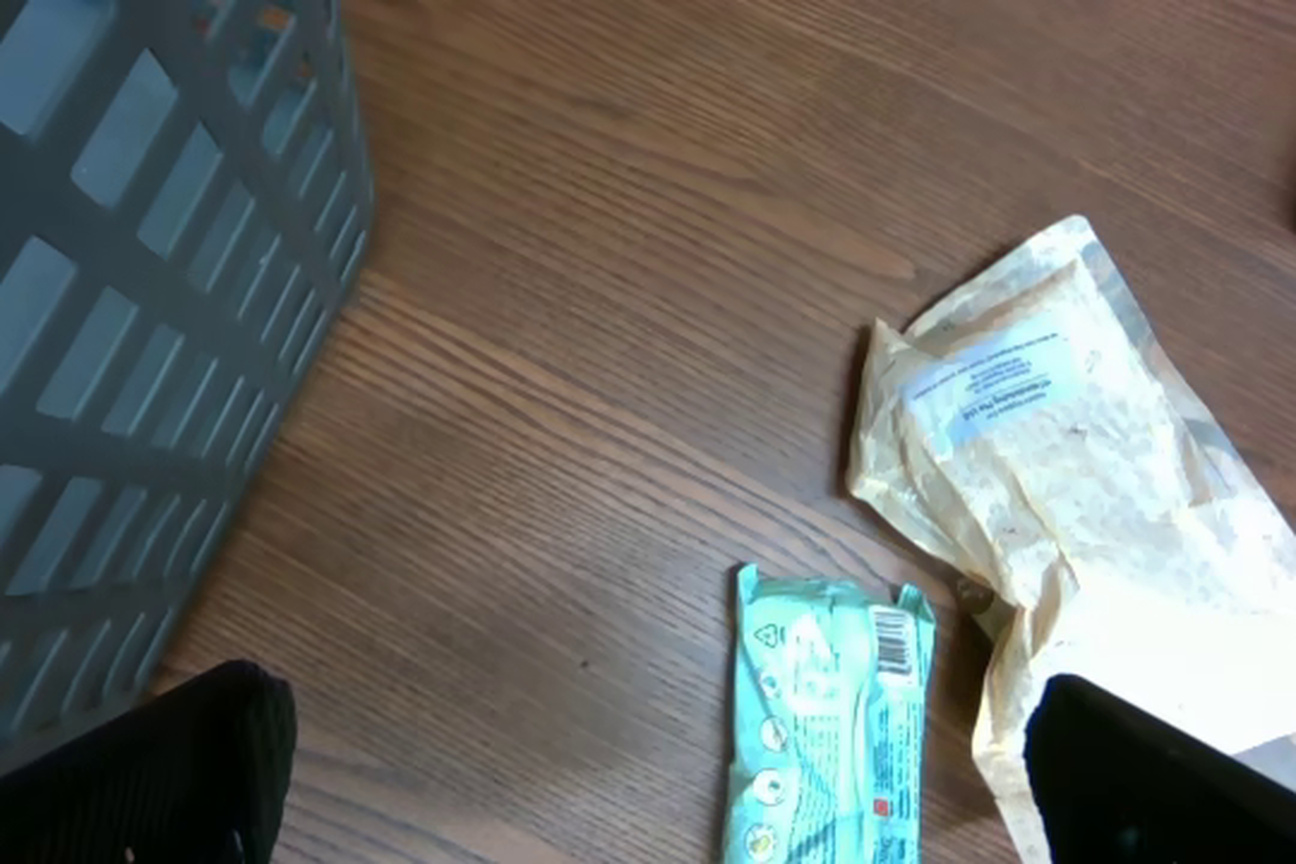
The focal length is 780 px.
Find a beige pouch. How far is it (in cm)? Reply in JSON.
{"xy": [1081, 483], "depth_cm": 28.9}
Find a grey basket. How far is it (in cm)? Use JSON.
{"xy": [99, 315], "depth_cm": 15.0}
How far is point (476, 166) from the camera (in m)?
0.339
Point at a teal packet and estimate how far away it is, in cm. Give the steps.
Pixel: (829, 723)
Edge pixels: (730, 713), (924, 721)
Size in pixels = sqrt((924 - 730)^2 + (721 - 713)^2) = 194 px
Real size: about 7.2 cm
Distance = focal length * real size / size in pixels = 780 * 7.2 / 194 = 28.9 cm
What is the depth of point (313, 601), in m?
0.299
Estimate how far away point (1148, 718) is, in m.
0.079
